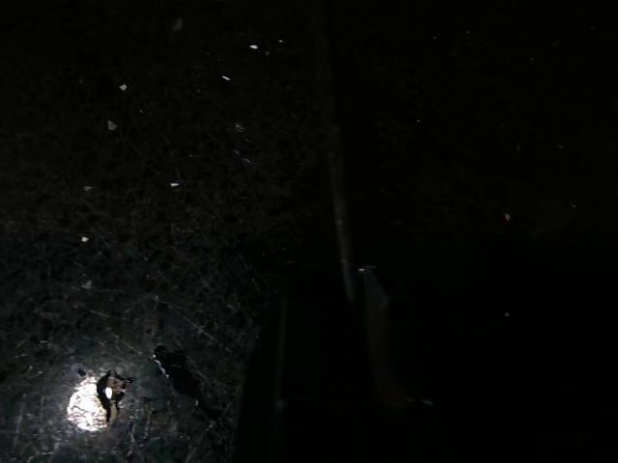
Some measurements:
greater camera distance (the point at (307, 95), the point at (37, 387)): the point at (307, 95)
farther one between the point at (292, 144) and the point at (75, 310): the point at (292, 144)
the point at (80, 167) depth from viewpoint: 14.4 cm
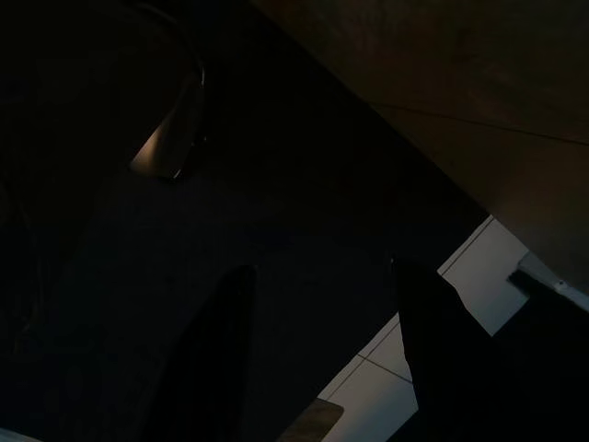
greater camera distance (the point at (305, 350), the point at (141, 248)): the point at (305, 350)
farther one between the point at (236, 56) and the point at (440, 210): the point at (440, 210)
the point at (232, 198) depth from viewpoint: 59.0 cm
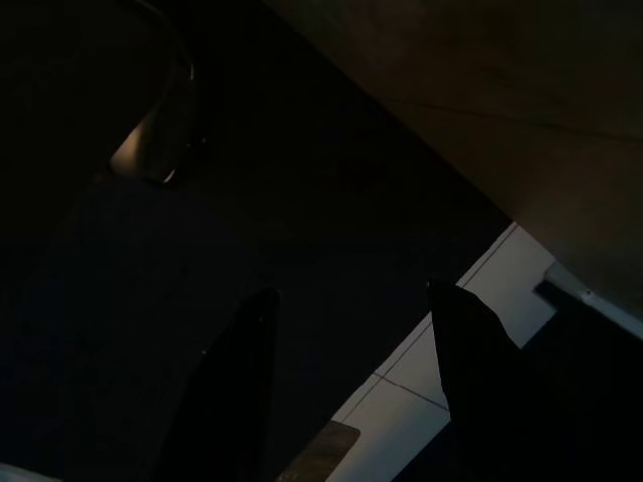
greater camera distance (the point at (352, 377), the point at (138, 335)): the point at (352, 377)
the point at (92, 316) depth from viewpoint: 61.5 cm
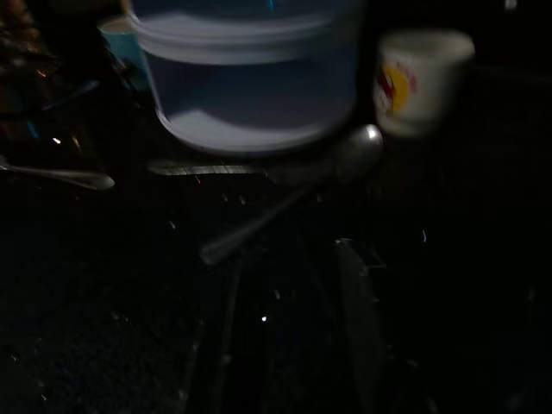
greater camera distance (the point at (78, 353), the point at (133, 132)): the point at (133, 132)
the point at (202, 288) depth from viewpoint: 26.2 cm
